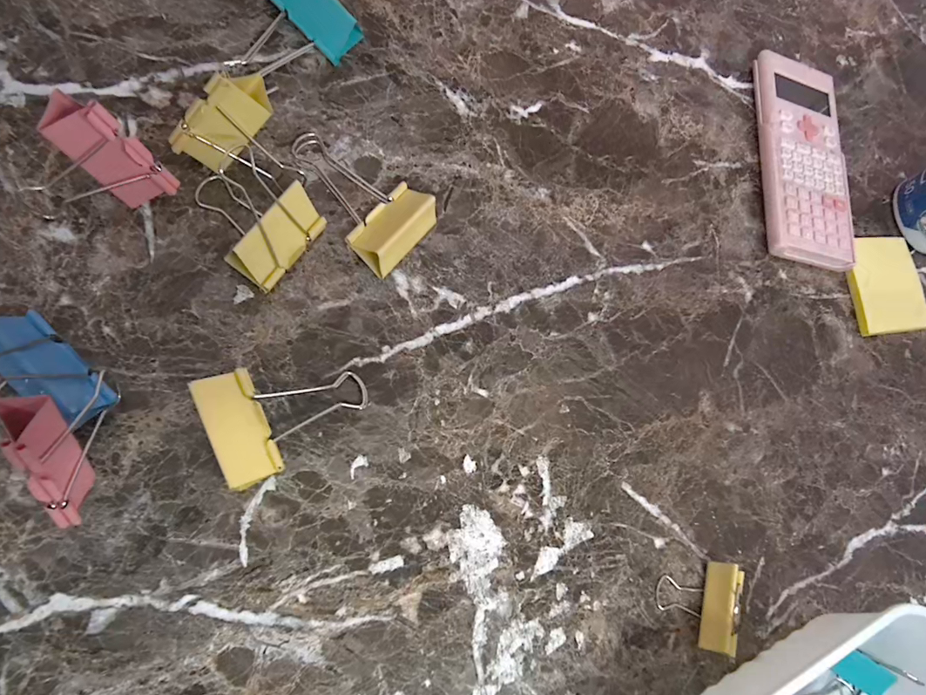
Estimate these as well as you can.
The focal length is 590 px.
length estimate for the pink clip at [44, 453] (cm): 5.3
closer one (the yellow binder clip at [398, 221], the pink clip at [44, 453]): pink clip
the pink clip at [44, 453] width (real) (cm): 2.6
